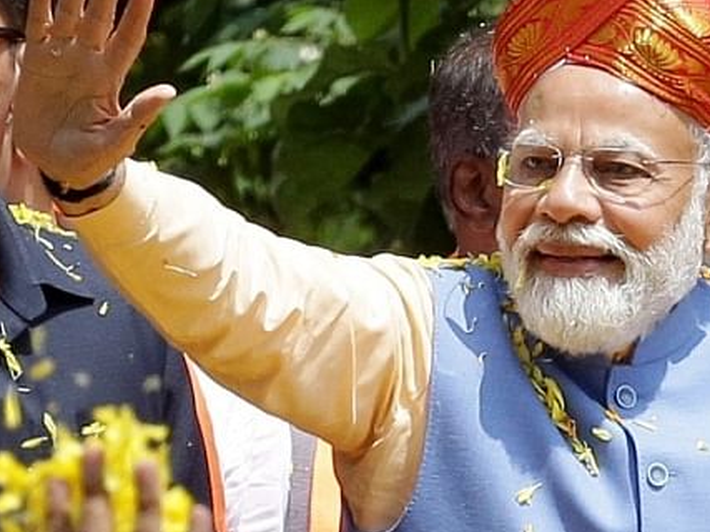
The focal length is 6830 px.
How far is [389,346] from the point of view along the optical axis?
8.07 meters

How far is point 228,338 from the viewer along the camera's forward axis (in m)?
7.69

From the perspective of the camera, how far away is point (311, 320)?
784cm

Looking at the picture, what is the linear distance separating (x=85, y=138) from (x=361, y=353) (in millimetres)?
715

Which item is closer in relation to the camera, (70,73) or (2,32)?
(70,73)

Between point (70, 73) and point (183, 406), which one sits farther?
point (183, 406)

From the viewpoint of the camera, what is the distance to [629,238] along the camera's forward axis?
838 cm

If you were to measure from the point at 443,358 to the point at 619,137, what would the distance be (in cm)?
43

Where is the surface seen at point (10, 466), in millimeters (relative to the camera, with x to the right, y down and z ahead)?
(-214, 125, 4256)

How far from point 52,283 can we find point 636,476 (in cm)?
122

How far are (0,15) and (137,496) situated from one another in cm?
547

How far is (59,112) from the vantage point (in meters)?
7.37

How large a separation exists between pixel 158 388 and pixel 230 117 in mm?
5880

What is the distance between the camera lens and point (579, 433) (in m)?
8.33

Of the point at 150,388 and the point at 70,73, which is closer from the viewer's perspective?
the point at 70,73

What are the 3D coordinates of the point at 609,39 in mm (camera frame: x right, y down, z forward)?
(317, -283, 8520)

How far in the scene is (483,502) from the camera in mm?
8112

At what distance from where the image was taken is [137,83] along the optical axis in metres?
17.0

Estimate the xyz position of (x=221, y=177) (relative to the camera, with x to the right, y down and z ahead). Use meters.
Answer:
(-0.30, -0.20, 15.55)

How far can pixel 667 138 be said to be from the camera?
8.54m

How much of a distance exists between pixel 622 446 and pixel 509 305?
244 mm
